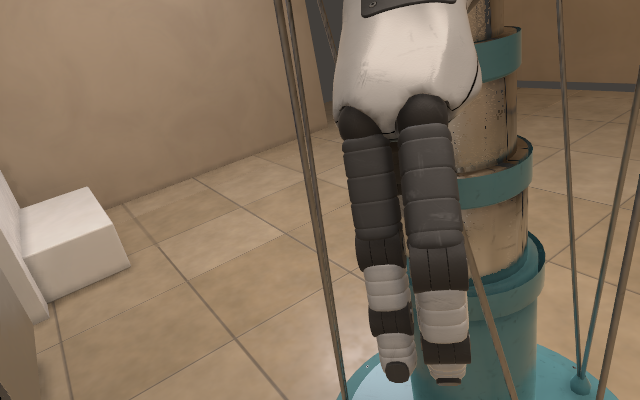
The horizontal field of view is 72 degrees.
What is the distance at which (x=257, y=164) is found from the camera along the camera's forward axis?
9.341ft

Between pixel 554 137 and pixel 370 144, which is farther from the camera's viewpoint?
pixel 554 137

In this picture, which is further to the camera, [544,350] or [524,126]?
[524,126]

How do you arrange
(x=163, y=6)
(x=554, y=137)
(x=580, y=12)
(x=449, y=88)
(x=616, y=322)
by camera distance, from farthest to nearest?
(x=580, y=12) → (x=163, y=6) → (x=554, y=137) → (x=616, y=322) → (x=449, y=88)

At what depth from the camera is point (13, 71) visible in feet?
7.202

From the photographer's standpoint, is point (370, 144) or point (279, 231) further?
point (279, 231)

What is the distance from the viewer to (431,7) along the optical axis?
15.5 cm

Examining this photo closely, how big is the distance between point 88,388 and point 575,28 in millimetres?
3508

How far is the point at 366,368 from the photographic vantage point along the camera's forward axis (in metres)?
0.785

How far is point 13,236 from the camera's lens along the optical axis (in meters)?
1.665

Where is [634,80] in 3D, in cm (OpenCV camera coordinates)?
(207.4, -78.8, 290.2)

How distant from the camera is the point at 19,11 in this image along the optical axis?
2152 millimetres

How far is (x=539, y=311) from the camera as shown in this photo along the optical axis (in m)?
1.201

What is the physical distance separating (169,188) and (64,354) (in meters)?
1.441

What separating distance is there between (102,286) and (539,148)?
2.125m

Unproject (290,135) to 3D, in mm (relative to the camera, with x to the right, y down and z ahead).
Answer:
(-213, -466, 3183)

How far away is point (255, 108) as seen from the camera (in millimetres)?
2978

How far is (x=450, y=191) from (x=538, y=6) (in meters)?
3.740

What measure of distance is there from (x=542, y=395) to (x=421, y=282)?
0.676 metres

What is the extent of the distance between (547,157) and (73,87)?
2.453 m

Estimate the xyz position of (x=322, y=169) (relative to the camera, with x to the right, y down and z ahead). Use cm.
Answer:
(1.4, -17.6, 253.6)

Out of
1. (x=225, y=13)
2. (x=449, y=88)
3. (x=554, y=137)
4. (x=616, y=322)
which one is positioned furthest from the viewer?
(x=225, y=13)

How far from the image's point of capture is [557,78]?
3.307 meters
